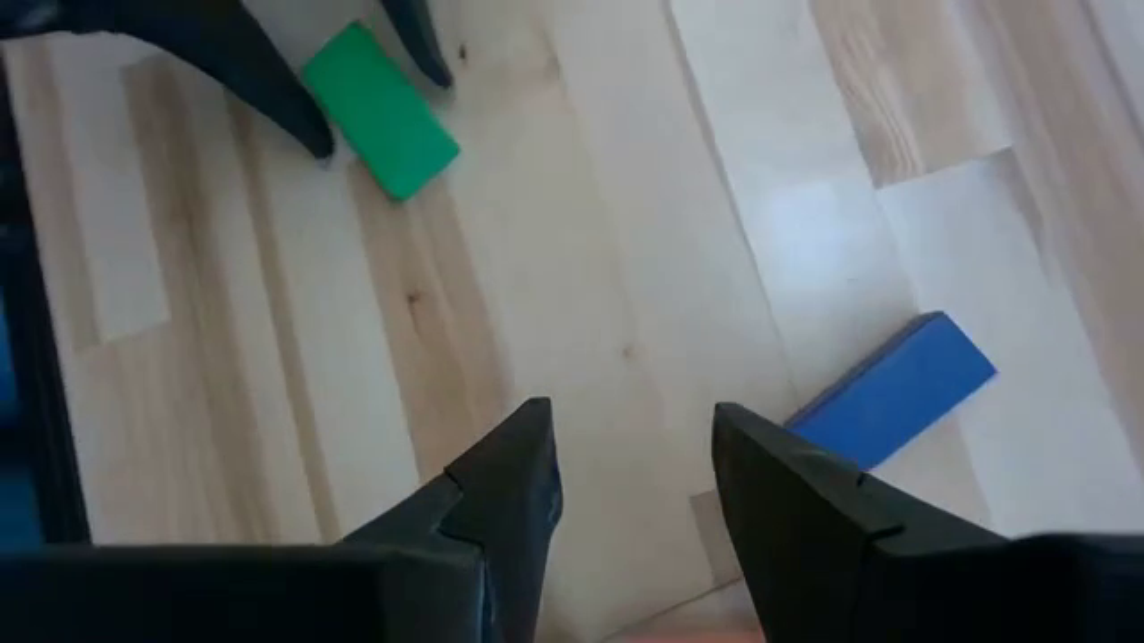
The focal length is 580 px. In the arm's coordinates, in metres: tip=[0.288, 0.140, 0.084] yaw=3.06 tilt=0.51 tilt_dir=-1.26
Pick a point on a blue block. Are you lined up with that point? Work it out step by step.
Blue block: at (889, 388)
Going straight down, the gripper lands at: (669, 408)
Error right in the picture ≈ 0.065 m
Error up in the picture ≈ 0.007 m
Picture right, in the arm's axes = (cos(yaw), sin(yaw)) = (cos(3.06), sin(3.06)) = (-0.997, 0.082)
Picture up, in the arm's axes = (-sin(yaw), cos(yaw)) = (-0.082, -0.997)
Move = error right × picture right + error up × picture up = 0.065 × (-0.997, 0.082) + 0.007 × (-0.082, -0.997) = (-0.065, -0.002) m
New position = tip + move = (0.288, 0.140) + (-0.065, -0.002) = (0.223, 0.138) m
Distance to move = √((-0.065)² + (-0.002)²) = 0.065 m
Lined up (within 0.02 m)? 0.065 ≥ 0.02, so no
